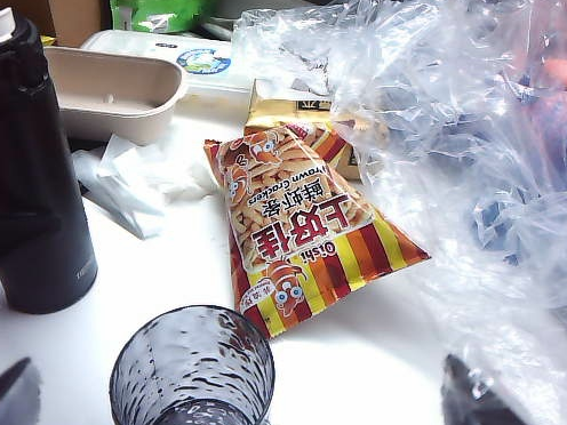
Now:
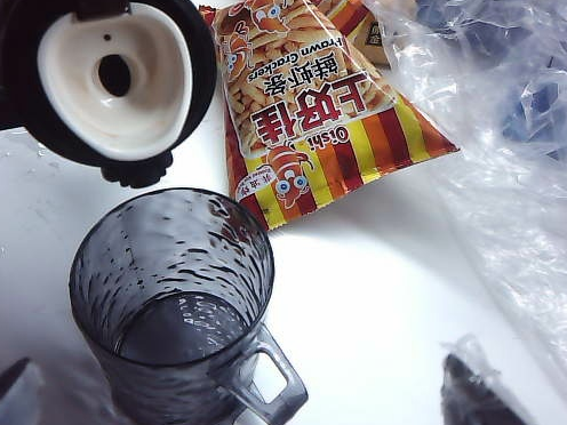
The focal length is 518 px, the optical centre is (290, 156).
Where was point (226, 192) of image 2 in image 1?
[233, 305]
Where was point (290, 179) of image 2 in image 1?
[287, 290]
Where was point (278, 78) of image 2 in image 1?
[273, 201]
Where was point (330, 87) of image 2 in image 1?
[318, 207]
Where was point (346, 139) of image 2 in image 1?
[334, 252]
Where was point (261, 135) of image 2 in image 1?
[260, 251]
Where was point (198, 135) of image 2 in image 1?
[208, 254]
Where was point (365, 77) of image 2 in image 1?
[347, 197]
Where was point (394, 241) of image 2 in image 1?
[382, 343]
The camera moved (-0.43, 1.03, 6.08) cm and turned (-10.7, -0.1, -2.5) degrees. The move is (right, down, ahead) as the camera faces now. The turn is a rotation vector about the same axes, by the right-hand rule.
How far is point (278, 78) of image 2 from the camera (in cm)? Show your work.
In image 1: (273, 201)
Lens distortion: small
Without the rotation = (273, 201) rotated by (10.7, 0.1, 2.5) degrees = (274, 103)
Parallax in y = 103 - 78 = 25 px
Pixels from centre = 103 - 156 = -53 px
Depth = (focal length × move down - pixels from centre × move ahead) / parallax = (518 × 1.03 - (-53) × 6.08) / 25 = (533.54 - (-322.24)) / 25 = 855.78 / 25 = 34.2 cm
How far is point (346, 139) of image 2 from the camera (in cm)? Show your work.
In image 1: (334, 252)
Lens distortion: small
Without the rotation = (334, 252) rotated by (10.7, 0.1, 2.5) degrees = (332, 156)
Parallax in y = 156 - 139 = 17 px
Pixels from centre = 156 - 156 = 0 px
Depth = (focal length × move down - pixels from centre × move ahead) / parallax = (518 × 1.03 - 0 × 6.08) / 17 = (533.54 - 0) / 17 = 533.54 / 17 = 31.4 cm
